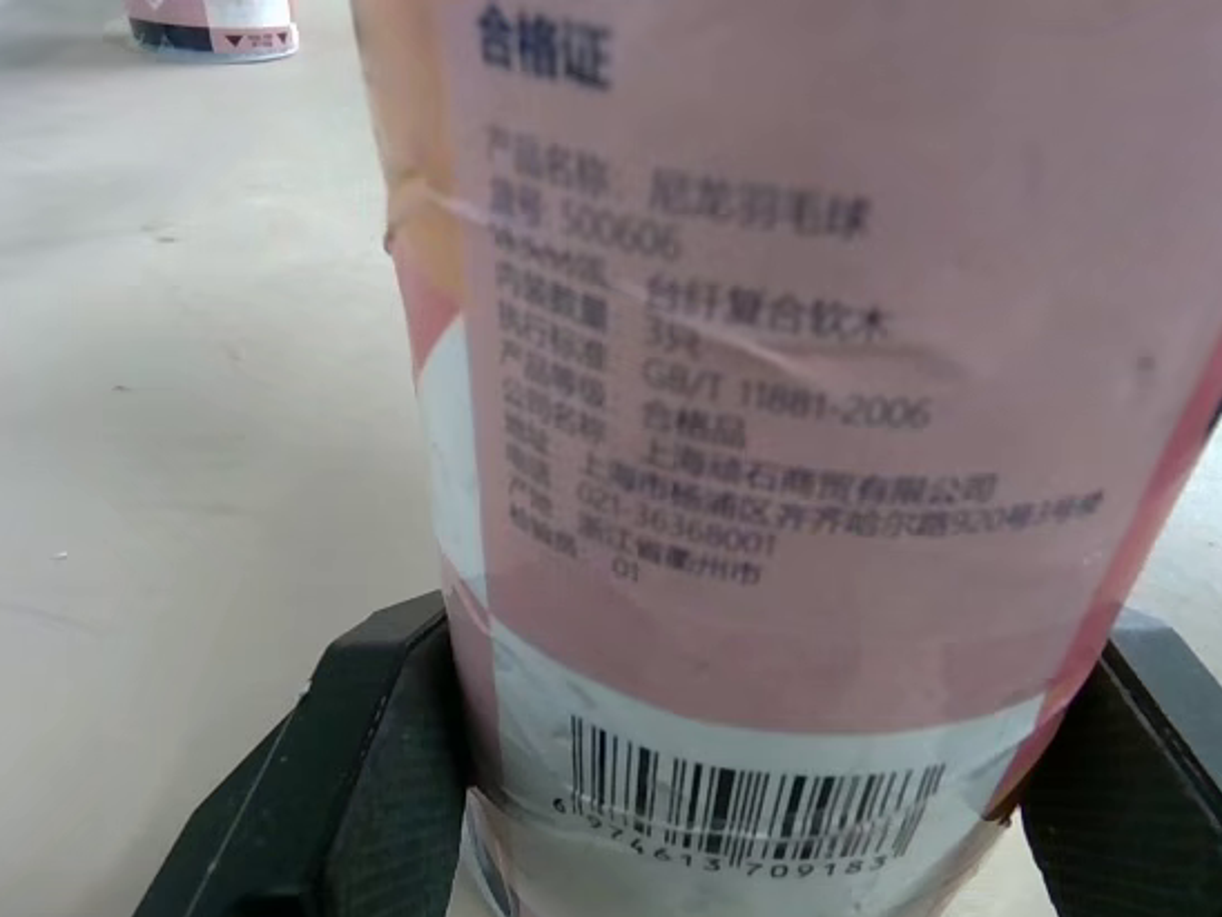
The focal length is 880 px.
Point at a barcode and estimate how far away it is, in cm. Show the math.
Pixel: (725, 813)
Endpoints: (570, 780), (920, 824)
Size in pixels = √((920 - 570)² + (824 - 780)²) = 353 px
Physical size ≈ 2.7 cm
Depth = focal length × physical size / size in pixels = 880 × 2.7 / 353 = 6.7 cm
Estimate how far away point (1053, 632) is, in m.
0.059
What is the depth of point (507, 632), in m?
0.063
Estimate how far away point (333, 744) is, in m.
0.063
